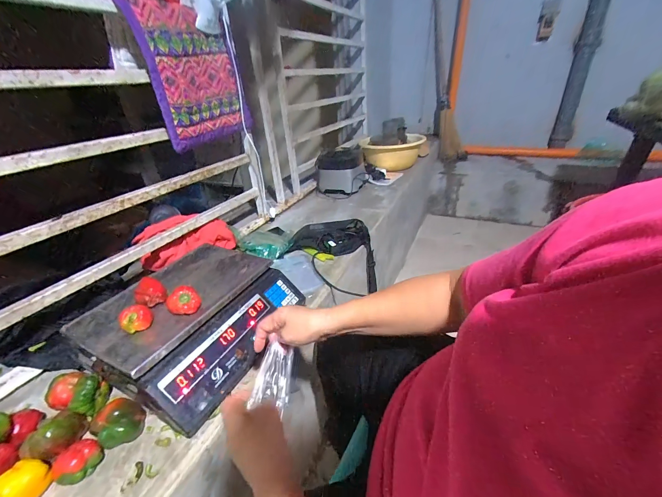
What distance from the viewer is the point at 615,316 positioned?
0.572ft

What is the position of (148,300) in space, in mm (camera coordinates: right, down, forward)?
(-333, 94, 531)

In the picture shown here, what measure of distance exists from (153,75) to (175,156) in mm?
181

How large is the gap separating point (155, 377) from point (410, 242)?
4.183 feet

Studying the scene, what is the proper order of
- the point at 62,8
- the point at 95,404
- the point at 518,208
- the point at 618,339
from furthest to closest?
1. the point at 518,208
2. the point at 62,8
3. the point at 95,404
4. the point at 618,339

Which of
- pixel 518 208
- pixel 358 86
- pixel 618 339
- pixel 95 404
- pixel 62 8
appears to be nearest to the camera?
pixel 618 339

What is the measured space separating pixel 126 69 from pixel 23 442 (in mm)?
692

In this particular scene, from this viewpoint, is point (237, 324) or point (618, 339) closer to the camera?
point (618, 339)

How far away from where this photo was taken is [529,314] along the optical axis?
0.693ft

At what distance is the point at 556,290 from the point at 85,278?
78.8 centimetres

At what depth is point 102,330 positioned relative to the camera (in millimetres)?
500

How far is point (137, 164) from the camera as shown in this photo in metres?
0.733

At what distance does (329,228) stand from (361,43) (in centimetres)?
119.6

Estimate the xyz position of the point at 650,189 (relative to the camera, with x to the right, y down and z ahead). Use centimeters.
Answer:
(21.0, -3.9, 19.1)

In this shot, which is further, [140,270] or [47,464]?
[140,270]

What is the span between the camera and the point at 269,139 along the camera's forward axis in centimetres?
104.4

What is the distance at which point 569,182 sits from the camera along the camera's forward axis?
5.905ft

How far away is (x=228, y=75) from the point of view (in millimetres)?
822

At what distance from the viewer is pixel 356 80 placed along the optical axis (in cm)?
159.3

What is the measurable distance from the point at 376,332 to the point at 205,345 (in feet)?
0.984

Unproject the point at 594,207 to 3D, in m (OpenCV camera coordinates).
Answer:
(0.190, -0.029, 0.210)

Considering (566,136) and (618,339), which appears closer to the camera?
(618,339)

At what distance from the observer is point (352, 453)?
1.367 ft
